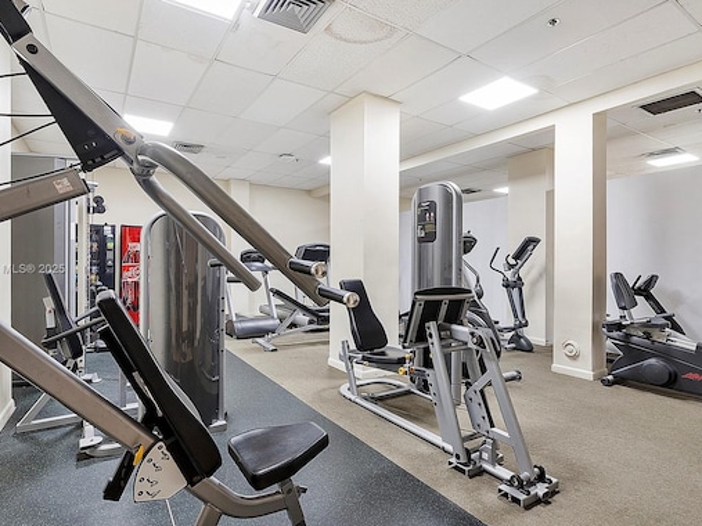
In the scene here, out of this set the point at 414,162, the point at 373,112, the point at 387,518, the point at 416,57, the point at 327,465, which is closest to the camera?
the point at 387,518

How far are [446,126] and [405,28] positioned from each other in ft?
7.27

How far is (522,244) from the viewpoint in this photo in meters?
5.51

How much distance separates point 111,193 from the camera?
688 centimetres

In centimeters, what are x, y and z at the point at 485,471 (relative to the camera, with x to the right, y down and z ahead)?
(73, 114, 222)

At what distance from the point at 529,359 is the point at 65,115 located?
17.3ft

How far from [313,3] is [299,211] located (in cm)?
635

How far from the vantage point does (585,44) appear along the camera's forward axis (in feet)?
10.9

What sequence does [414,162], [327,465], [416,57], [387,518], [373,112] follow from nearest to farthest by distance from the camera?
[387,518], [327,465], [416,57], [373,112], [414,162]

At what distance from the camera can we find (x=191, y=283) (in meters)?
2.47

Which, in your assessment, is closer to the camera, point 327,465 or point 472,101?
point 327,465

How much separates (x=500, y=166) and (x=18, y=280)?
678 cm

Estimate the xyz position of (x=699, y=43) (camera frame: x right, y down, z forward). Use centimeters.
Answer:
(272, -171, 331)

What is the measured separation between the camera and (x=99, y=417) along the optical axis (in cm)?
89

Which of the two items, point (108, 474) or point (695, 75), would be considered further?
point (695, 75)

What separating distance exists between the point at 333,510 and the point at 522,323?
440 cm

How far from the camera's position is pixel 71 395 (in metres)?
0.85

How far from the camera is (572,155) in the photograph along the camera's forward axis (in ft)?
14.5

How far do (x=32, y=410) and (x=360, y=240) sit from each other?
9.74 feet

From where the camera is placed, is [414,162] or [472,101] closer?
[472,101]

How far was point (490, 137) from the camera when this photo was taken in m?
5.30

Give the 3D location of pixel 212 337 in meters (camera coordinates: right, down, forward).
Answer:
(-0.91, 0.49, 2.57)

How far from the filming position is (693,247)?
4.95m
